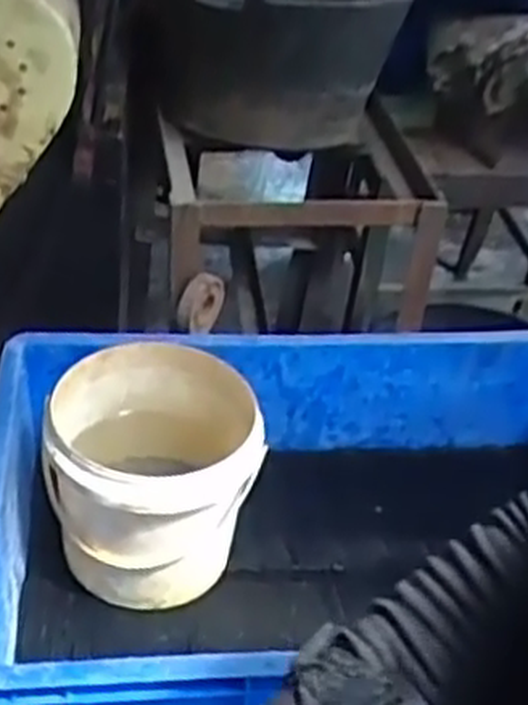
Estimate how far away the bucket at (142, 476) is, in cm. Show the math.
Edge pixels: (154, 342), (154, 609)
Actual size: about 21.0 cm
Size in pixels = 609 - 342 = 267 px
Focal length: about 980 px
Distance = focal length * actual size / size in pixels = 980 * 21.0 / 267 = 77.1 cm
